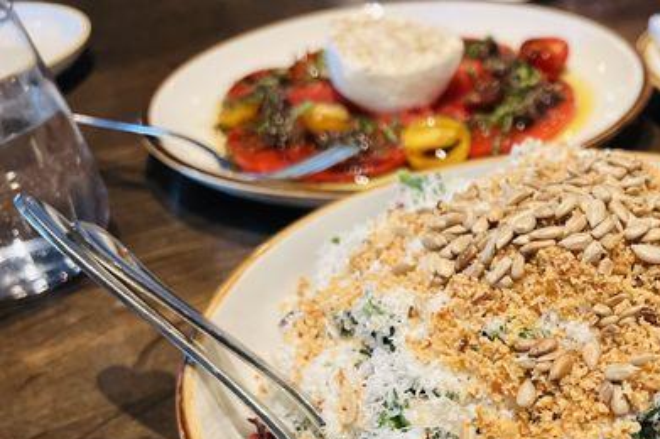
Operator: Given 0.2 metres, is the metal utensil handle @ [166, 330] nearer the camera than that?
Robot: Nope.
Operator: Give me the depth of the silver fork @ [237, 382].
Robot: ~0.413 metres.
